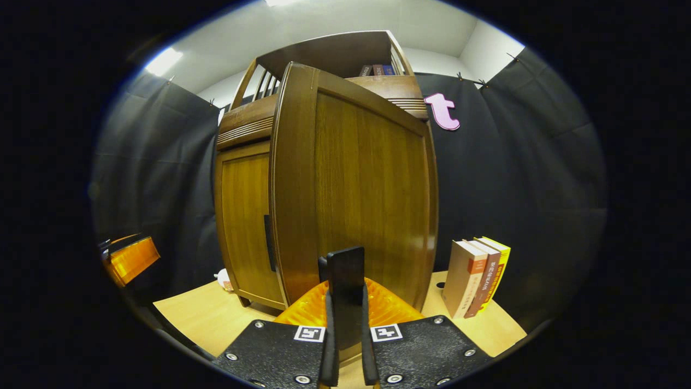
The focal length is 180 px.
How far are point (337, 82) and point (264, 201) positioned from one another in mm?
324

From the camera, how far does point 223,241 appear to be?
41.4cm

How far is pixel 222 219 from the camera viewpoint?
409 millimetres

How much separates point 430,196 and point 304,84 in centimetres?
28.8

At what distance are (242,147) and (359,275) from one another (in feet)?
1.504

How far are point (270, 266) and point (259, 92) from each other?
804 mm

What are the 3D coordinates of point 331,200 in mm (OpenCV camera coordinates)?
(-14, 7, 179)

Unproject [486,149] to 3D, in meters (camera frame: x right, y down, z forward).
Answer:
(0.820, -0.300, 0.736)

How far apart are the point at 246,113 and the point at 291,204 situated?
45.4cm

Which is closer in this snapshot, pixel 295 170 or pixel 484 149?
pixel 295 170

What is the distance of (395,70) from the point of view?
516mm

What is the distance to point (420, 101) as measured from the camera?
12.01 inches

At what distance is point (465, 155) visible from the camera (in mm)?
783

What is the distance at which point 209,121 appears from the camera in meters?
1.031

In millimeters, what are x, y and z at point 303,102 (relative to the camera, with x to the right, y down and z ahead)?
(-45, -113, 161)

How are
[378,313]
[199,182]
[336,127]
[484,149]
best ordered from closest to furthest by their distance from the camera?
[378,313]
[336,127]
[484,149]
[199,182]

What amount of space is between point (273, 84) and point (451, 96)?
3.528ft

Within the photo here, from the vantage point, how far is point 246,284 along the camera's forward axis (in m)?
0.422

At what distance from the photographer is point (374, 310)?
0.289 ft

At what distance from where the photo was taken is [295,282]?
0.146 metres

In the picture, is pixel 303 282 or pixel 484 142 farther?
pixel 484 142

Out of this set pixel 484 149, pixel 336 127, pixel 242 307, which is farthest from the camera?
pixel 484 149
